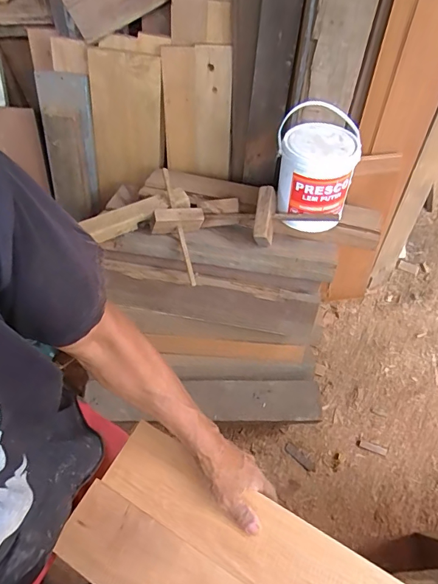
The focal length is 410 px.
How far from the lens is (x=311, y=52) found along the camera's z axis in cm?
90.7

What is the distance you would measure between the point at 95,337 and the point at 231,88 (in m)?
0.917

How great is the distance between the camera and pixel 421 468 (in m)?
1.242

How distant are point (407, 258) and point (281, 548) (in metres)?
1.448

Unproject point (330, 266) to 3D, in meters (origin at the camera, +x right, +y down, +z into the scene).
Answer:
(0.276, -0.064, 1.011)

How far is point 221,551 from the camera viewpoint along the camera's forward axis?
0.550 meters

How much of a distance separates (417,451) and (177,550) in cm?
100.5

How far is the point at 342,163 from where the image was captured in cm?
92.7

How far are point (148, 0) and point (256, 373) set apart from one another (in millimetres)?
1035

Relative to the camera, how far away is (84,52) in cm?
107.7

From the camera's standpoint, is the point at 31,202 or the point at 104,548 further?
the point at 104,548

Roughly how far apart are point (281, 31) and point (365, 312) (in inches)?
39.00

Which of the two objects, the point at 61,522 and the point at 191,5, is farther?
the point at 191,5

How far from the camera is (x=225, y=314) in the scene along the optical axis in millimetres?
1105

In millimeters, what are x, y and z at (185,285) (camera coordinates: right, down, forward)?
(-86, -18, 1059)

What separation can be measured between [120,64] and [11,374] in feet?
3.339

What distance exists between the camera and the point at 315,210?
0.998 m

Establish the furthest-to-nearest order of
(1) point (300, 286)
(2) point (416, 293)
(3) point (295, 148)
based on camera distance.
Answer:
(2) point (416, 293), (1) point (300, 286), (3) point (295, 148)

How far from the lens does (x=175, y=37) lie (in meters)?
1.061

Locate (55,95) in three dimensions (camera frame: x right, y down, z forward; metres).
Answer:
(-0.447, -0.539, 1.119)

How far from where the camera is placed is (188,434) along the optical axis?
1.780 ft

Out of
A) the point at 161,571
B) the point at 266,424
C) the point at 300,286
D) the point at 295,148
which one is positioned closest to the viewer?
the point at 161,571

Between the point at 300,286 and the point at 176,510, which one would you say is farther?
the point at 300,286
